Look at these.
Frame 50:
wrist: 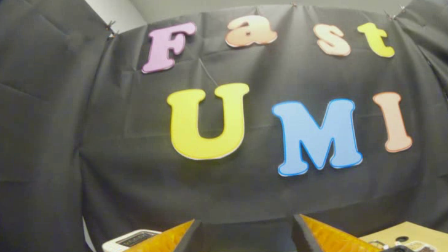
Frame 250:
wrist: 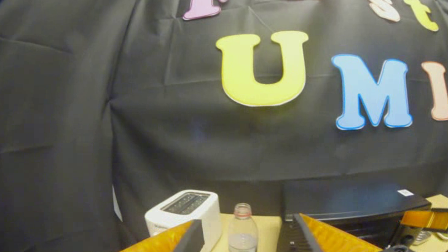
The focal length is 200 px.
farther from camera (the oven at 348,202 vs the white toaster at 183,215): The white toaster.
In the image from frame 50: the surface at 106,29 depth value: 1153 mm.
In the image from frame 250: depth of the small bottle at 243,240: 333 mm.
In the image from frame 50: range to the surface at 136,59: 1025 mm.
